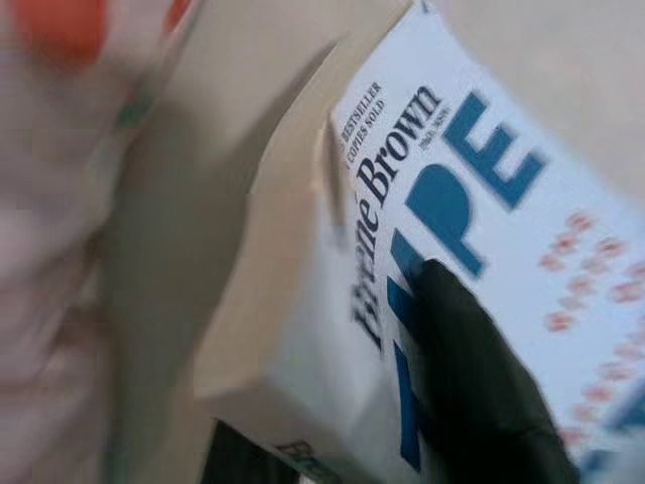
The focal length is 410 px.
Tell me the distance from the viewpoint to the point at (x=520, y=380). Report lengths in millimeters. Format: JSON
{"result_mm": 67}
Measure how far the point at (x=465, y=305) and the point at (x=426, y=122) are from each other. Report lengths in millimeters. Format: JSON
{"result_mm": 54}
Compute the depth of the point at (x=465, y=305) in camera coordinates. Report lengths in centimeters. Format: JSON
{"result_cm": 8.1}
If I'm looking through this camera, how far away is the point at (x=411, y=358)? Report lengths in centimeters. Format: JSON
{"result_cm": 8.0}
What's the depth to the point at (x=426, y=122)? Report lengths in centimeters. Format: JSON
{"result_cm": 11.1}
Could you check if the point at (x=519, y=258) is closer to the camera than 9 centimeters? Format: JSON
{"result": false}
